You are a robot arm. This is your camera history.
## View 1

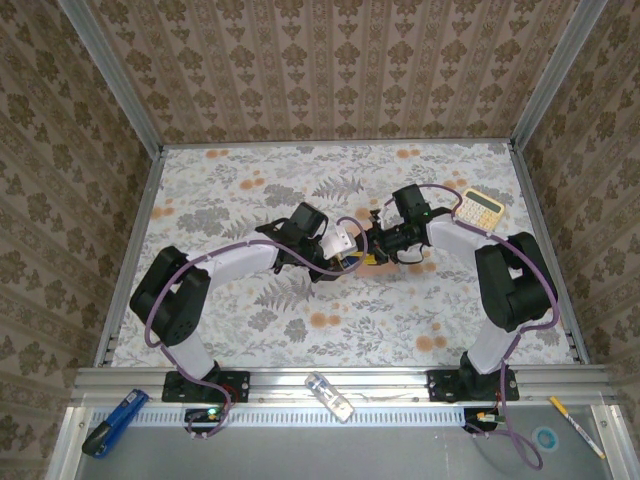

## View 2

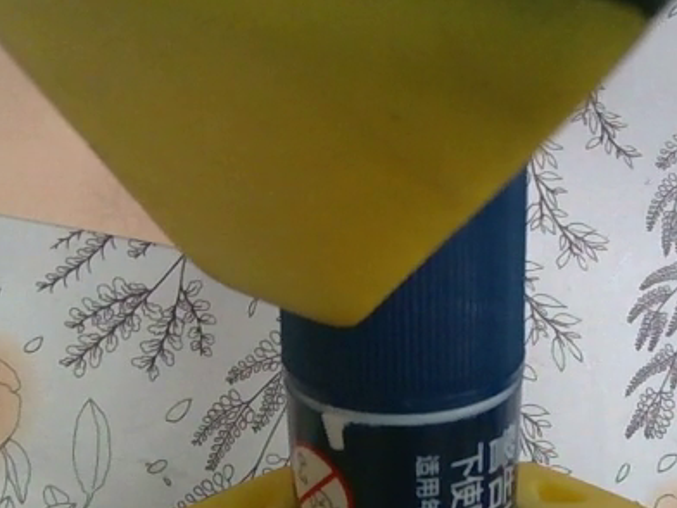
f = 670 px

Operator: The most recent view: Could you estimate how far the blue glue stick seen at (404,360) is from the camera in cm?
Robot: 6.0 cm
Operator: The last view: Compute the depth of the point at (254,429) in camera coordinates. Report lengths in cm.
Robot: 15.9 cm
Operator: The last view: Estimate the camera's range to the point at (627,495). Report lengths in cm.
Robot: 15.9 cm
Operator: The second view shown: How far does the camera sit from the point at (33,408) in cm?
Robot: 15.8 cm
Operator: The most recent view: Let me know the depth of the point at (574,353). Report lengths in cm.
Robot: 16.6 cm
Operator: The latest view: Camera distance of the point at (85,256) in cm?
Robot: 16.6 cm
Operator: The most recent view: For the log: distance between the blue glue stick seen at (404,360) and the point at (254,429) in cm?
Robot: 10.7 cm
